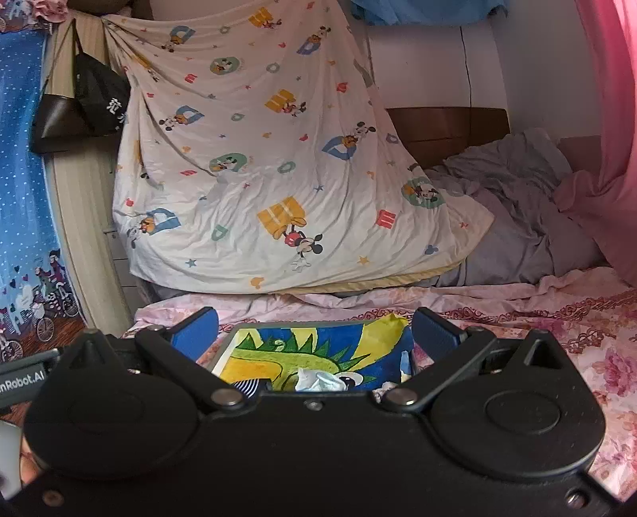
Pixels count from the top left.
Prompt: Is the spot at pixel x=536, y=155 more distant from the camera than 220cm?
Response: No.

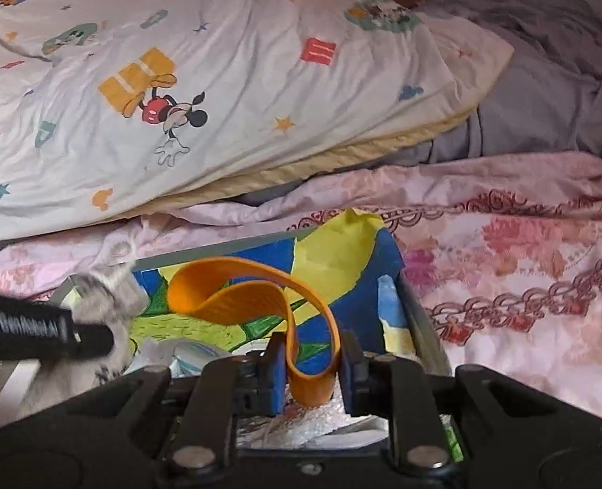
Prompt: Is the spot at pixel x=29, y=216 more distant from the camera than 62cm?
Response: No.

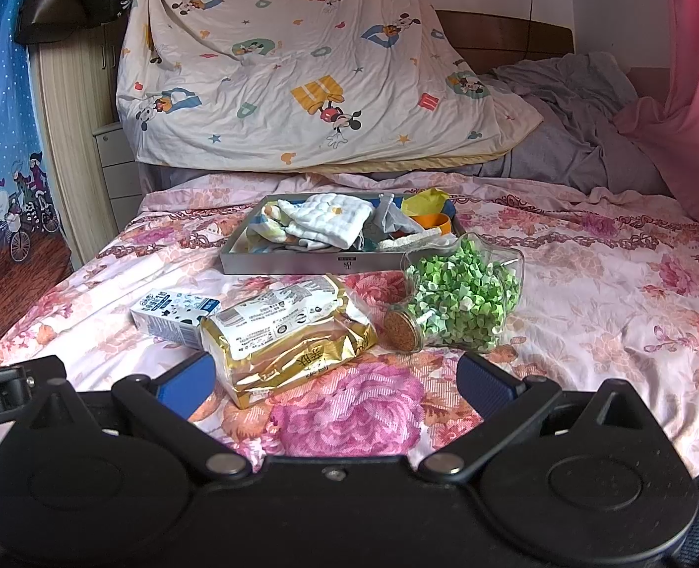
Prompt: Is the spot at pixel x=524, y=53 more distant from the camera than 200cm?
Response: No.

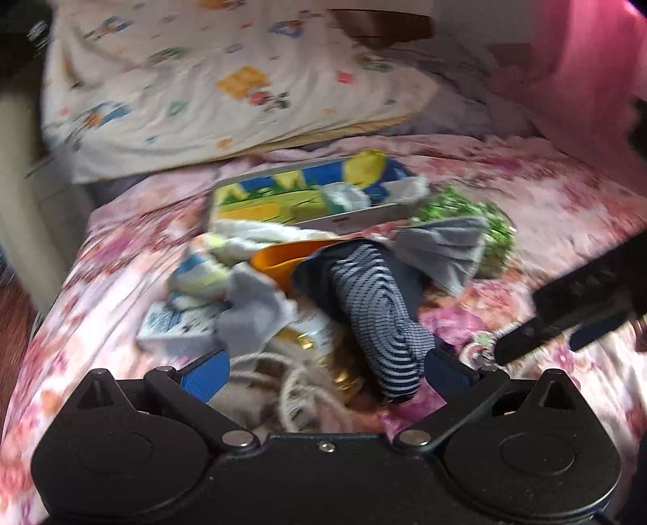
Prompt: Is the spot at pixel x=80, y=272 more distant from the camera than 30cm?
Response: Yes.

